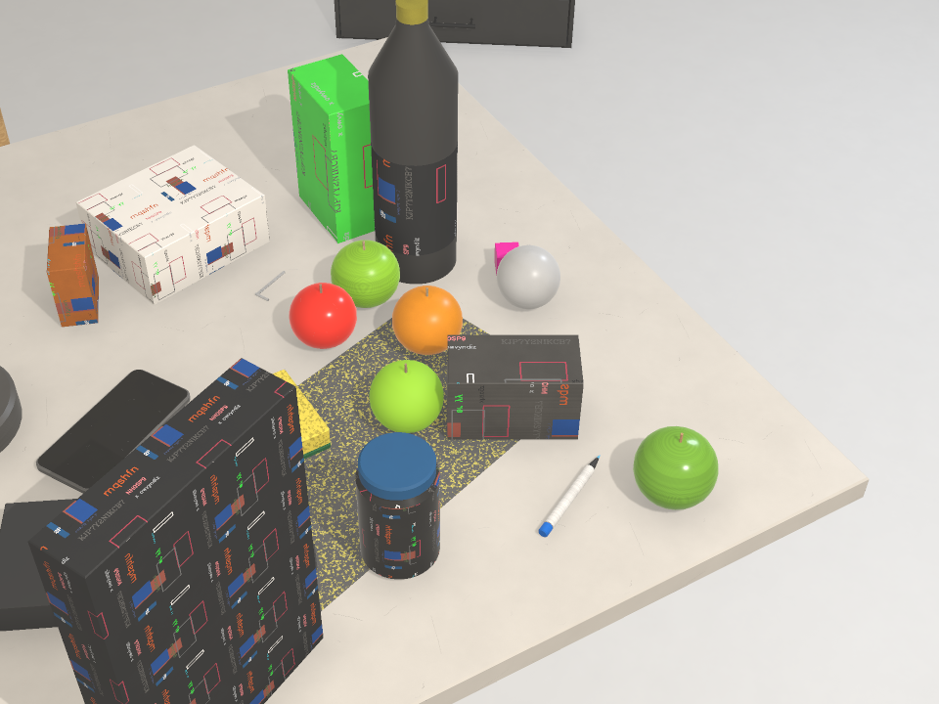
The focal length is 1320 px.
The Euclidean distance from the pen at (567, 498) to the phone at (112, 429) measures 0.43 m.
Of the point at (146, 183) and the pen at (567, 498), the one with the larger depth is the point at (146, 183).
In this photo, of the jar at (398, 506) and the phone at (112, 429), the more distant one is the phone.
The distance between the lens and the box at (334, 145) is 1.37 m.
